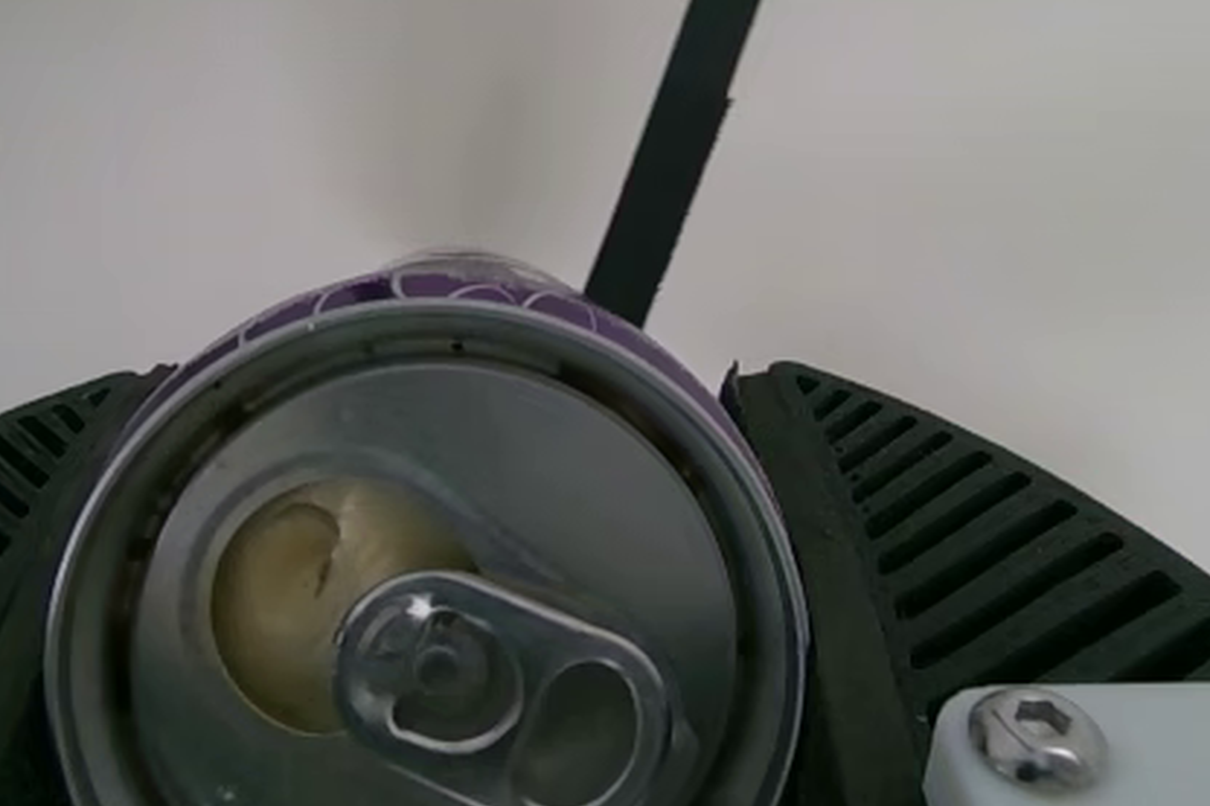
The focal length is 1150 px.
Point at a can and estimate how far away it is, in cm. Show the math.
Position in the image: (429, 647)
Edges: (67, 774), (784, 535)
Size in the image = √((784 − 67)² + (774 − 535)²) = 756 px
Physical size ≈ 5.5 cm
Depth = focal length × physical size ÷ size in the image = 1150 × 5.5 ÷ 756 = 8.4 cm
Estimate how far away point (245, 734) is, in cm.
8.4
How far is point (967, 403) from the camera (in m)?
0.308
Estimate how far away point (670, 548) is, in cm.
8.6
